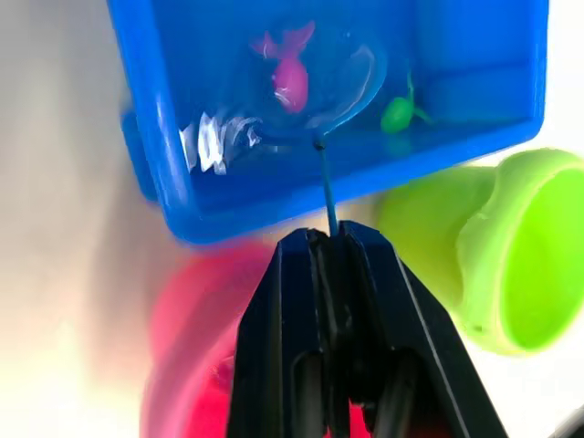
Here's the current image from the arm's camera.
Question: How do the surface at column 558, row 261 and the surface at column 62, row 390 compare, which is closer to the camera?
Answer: The surface at column 62, row 390

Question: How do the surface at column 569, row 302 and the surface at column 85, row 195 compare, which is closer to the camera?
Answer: The surface at column 85, row 195

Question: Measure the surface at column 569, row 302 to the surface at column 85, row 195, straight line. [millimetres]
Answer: 242 millimetres

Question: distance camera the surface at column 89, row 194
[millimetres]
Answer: 147 millimetres

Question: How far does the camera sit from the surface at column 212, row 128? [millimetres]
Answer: 159 millimetres

